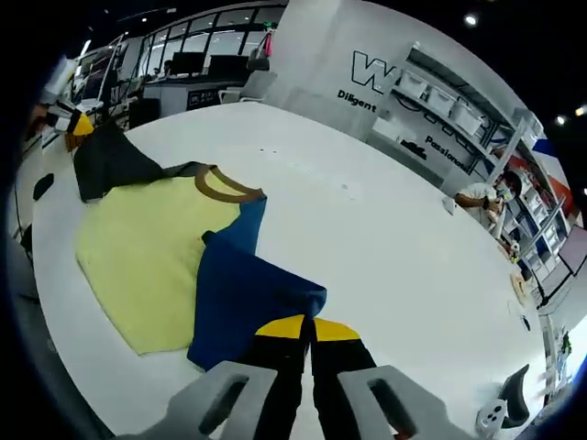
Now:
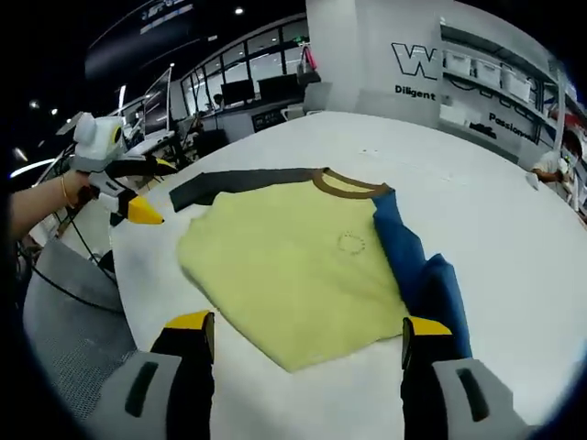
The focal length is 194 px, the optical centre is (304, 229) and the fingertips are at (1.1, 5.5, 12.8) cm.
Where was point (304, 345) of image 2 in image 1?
[148, 334]
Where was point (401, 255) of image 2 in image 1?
[240, 265]
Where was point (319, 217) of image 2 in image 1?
[185, 217]
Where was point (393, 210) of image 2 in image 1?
[255, 217]
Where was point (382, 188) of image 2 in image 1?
[255, 193]
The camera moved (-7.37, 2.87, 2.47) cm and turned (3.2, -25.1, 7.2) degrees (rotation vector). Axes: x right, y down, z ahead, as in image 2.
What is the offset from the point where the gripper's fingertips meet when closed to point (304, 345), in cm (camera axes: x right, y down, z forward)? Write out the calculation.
Same point in image 1: (148, 334)
Lens distortion: too large to triangulate
Depth by eye ≈ 14.2 cm
Right of the camera ≈ 0.0 cm
Down from the camera ≈ 9.7 cm
Offset = (right, down, depth) − fingertips = (0.0, 9.7, 14.2) − (1.1, 5.5, 12.8) = (-1.1, 4.2, 1.4) cm
Is that point where the fingertips would close? no
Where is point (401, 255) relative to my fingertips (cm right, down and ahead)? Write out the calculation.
Same point in image 1: (240, 265)
Lens distortion: too large to triangulate
Depth by eye ≈ 18.5 cm
Right of the camera ≈ 10.1 cm
Down from the camera ≈ 2.7 cm
Offset = (right, down, depth) − fingertips = (10.1, 2.7, 18.5) − (1.1, 5.5, 12.8) = (9.0, -2.8, 5.7) cm
Is that point where the fingertips would close? no
